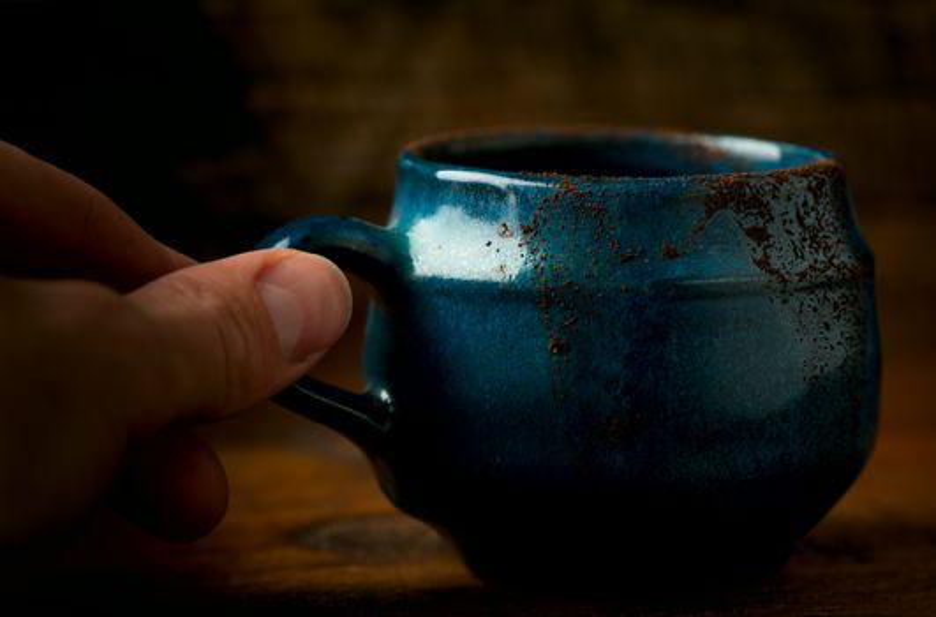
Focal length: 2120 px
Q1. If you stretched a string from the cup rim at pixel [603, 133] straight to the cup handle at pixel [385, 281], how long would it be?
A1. 2.9 in

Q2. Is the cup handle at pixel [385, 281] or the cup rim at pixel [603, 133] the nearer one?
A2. The cup handle

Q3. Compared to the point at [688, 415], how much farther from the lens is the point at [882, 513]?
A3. 3.0 in

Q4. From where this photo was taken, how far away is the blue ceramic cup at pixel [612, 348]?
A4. 13.3 in

